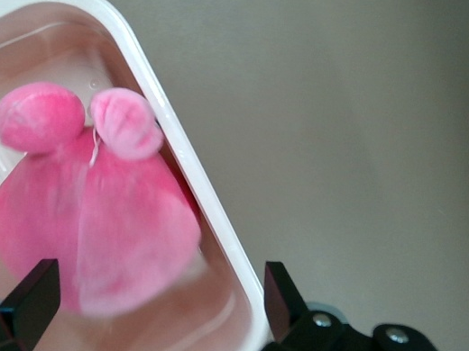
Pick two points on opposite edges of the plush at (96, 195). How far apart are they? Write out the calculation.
Physical size ~ 15.4 cm
Edge pixels: (90, 316), (102, 91)
Size in pixels = sqrt((102 - 90)**2 + (316 - 91)**2) = 225 px
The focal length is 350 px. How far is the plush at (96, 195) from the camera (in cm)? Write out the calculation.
Depth = focal length * physical size / size in pixels = 350 * 15.4 / 225 = 24.0 cm
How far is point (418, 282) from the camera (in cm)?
44.5
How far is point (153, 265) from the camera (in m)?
0.243
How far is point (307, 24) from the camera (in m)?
0.383
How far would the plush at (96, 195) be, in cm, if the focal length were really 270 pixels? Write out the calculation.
Depth = focal length * physical size / size in pixels = 270 * 15.4 / 225 = 18.5 cm
